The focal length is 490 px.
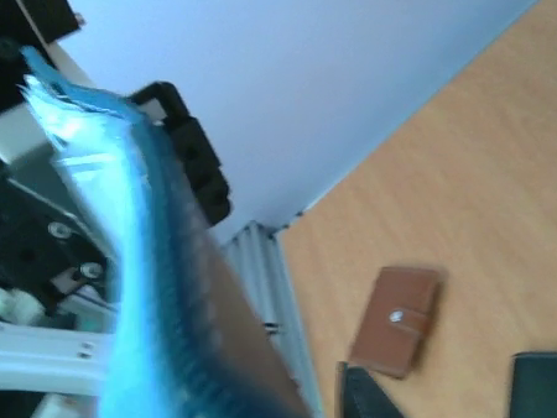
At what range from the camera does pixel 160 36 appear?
0.600 metres

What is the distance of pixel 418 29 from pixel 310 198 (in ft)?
0.965

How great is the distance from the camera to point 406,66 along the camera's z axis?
0.672 m

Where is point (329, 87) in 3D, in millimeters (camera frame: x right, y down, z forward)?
(71, -168, 674)

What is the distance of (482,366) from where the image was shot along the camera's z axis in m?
0.393

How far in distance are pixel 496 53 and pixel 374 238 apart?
266mm

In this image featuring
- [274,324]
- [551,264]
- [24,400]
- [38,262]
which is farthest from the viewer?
[24,400]

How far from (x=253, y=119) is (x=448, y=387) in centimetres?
43.2

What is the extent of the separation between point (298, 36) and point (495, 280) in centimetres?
38.7

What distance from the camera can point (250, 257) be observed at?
737 millimetres

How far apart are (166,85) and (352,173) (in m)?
0.470

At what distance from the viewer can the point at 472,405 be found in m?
0.383

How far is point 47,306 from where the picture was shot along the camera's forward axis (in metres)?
0.213

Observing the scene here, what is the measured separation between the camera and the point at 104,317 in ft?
2.484

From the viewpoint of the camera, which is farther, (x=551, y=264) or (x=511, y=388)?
(x=551, y=264)

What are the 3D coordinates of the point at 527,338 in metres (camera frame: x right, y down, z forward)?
(0.198, 0.103, 0.377)

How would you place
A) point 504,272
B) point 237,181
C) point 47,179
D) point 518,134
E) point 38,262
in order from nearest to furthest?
point 47,179
point 38,262
point 504,272
point 518,134
point 237,181

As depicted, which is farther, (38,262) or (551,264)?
(551,264)

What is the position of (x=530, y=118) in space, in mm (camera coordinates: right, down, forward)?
(257, -93, 489)

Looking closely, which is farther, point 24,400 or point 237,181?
point 24,400

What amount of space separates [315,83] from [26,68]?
0.521 metres

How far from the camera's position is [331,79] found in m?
0.668

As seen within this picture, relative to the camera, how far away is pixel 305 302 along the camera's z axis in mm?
602
